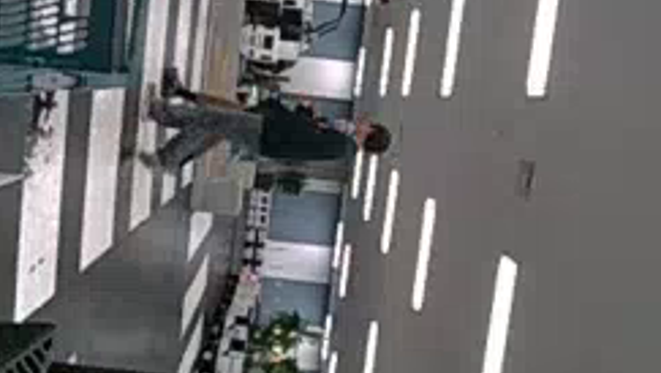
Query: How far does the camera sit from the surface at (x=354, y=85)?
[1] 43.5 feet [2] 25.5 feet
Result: 1
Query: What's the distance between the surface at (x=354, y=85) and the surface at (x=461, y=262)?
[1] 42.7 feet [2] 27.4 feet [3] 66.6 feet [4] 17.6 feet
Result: 2
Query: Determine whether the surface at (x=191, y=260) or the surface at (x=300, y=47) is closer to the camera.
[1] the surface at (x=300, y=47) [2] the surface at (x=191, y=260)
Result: 2
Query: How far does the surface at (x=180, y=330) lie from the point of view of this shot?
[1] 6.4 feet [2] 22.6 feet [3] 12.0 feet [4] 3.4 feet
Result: 2
